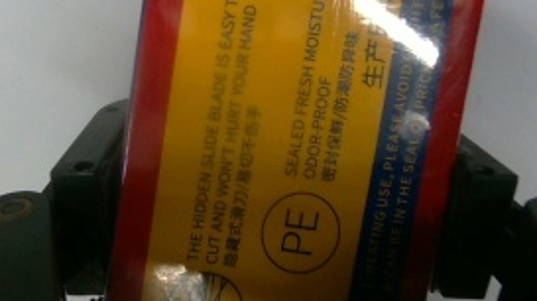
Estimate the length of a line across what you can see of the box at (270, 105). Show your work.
True size ≈ 4.9 cm
Edges: (134, 88), (459, 129)
Size in pixels = √((459 − 134)² + (129 − 88)²) = 328 px
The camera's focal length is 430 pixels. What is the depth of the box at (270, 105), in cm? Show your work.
Depth = focal length × true size ÷ size in pixels = 430 × 4.9 ÷ 328 = 6.4 cm
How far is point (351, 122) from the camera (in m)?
0.063
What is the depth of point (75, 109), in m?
0.128
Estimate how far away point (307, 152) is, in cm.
6.4
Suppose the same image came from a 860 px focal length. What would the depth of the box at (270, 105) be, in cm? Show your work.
Depth = focal length × true size ÷ size in pixels = 860 × 4.9 ÷ 328 = 12.8 cm
